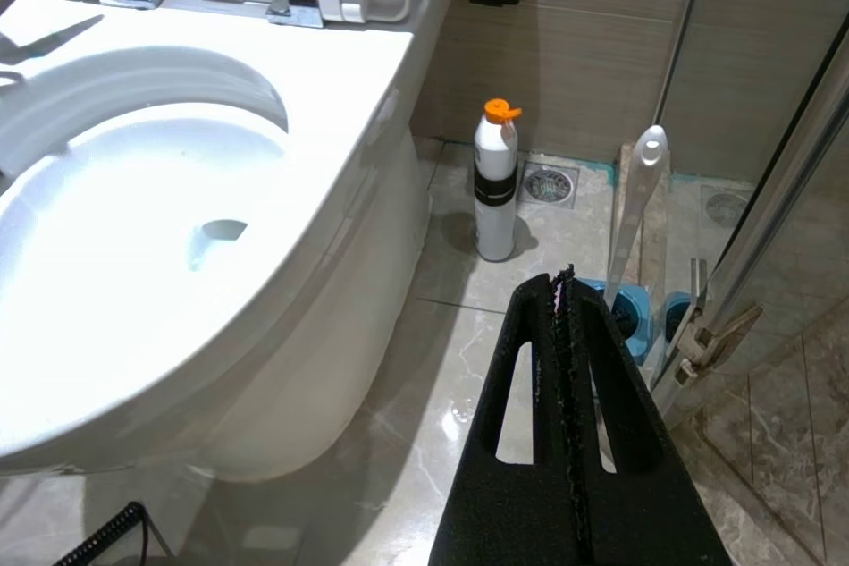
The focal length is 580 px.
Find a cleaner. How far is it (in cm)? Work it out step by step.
Pixel: (497, 137)
Endpoints: (473, 178), (517, 180)
Apparent size = √((517 - 473)² + (180 - 178)²) = 44 px
Actual size ≈ 6.1 cm
Distance = focal length × actual size / apparent size = 580 × 6.1 / 44 = 80.4 cm
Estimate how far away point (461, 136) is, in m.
1.07
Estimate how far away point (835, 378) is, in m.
0.82
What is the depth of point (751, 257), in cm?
40.9
